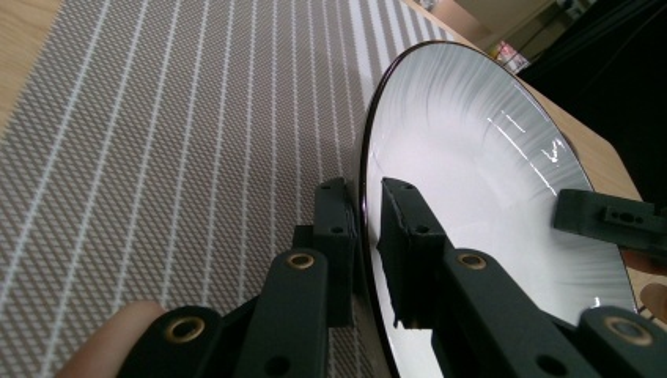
Euclidean distance pixel (419, 254) to pixel (232, 287) (cm) = 7.9
closer to camera (pixel (419, 254) vs pixel (232, 287)) = pixel (419, 254)
closer to camera (pixel (197, 122) vs pixel (585, 192)) = pixel (197, 122)
pixel (285, 166) camera range (cm) = 16.2
distance camera to pixel (474, 122) (cm) = 18.5
